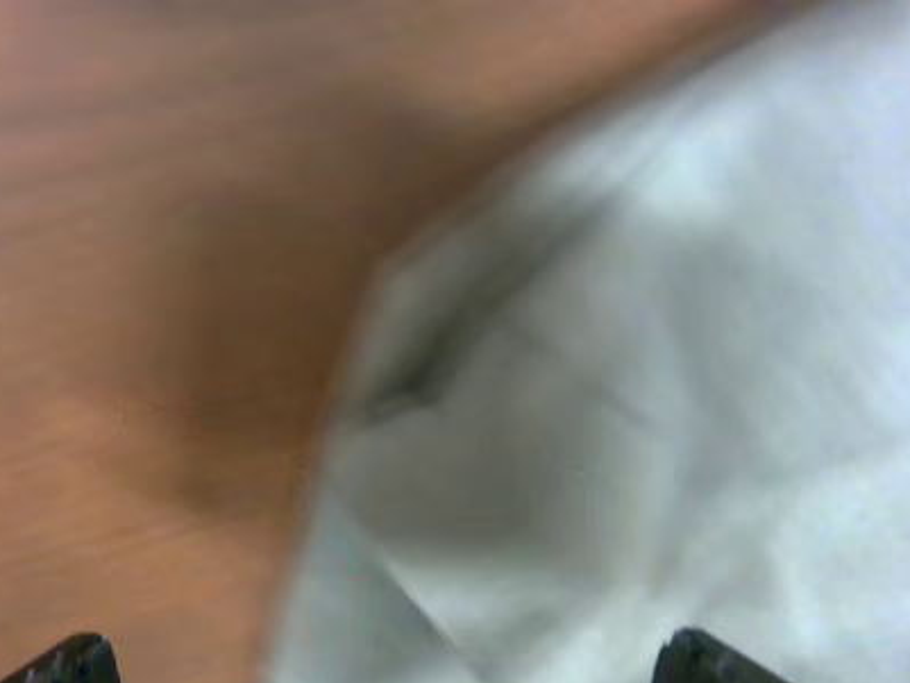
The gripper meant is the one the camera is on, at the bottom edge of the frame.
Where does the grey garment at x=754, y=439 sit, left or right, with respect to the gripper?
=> right
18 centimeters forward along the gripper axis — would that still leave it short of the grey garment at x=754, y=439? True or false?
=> false
